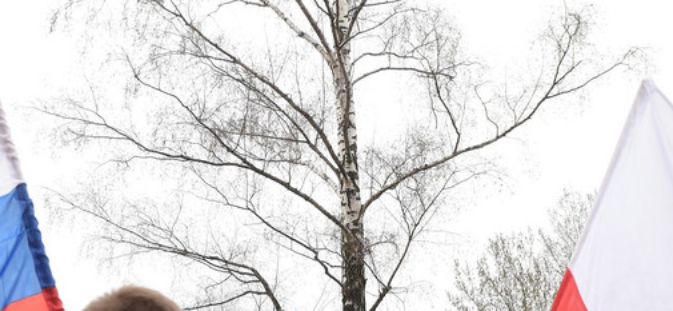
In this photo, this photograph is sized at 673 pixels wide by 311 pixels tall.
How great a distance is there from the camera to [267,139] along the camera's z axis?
8.56m

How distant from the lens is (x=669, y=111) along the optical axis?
3.15 metres

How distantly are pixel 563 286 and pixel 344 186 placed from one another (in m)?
5.16

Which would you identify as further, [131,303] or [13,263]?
[13,263]

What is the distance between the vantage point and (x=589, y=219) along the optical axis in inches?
124

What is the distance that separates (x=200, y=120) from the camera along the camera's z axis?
27.0ft

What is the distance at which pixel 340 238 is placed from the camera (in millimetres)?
8333

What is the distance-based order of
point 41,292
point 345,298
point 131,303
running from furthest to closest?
point 345,298 → point 41,292 → point 131,303

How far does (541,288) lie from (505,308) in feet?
3.61

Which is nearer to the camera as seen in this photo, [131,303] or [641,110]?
[131,303]

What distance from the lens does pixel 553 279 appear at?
21880 millimetres

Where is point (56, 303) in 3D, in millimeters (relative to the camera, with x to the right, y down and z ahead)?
(-1042, 551, 3043)

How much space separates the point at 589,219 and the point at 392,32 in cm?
623

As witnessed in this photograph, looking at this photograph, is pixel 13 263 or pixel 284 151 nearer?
pixel 13 263

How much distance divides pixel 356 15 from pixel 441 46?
101 cm

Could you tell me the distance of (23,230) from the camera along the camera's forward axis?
3.17m

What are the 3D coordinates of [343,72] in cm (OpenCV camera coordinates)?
(7, -86, 861)

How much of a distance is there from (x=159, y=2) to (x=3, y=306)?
591 centimetres

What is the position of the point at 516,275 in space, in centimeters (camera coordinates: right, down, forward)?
(492, 328, 2222)

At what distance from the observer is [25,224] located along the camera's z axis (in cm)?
317

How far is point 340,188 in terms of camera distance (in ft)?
27.7

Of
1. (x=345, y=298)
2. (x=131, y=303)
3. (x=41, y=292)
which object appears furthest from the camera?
(x=345, y=298)

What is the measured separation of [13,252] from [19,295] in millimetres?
184
